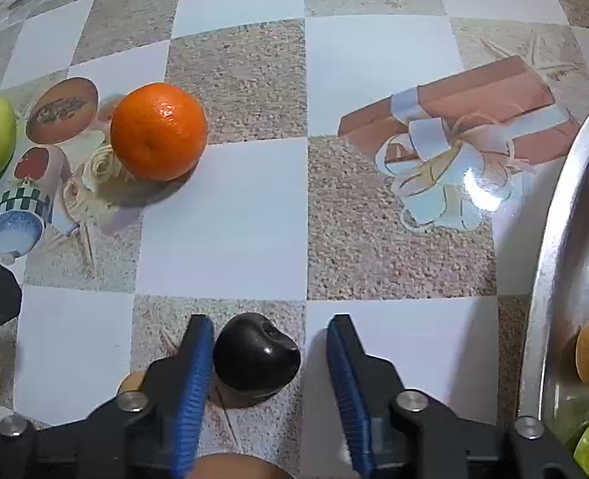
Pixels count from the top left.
**Say whether the point at (131, 186) is located less than 6.9cm from the camera that shot this. Reply YES or NO.**
NO

**Tell me the distance between the camera and the steel bowl located at (549, 265). Report lengths in centimeters.**
9.5cm

**Depth estimate for the point at (478, 345), please. Report lengths in centimeters.**
12.2cm

**Which of the point at (357, 205) and the dark cherry located at (257, 359) is at the front, depth-wise?**
the dark cherry located at (257, 359)

**Depth comparison between the point at (570, 365) and the point at (72, 432): which is farther?**
the point at (570, 365)

**From where this photo was taken, how far away is the point at (123, 146)? Report lengths in centimeters.**
13.1cm

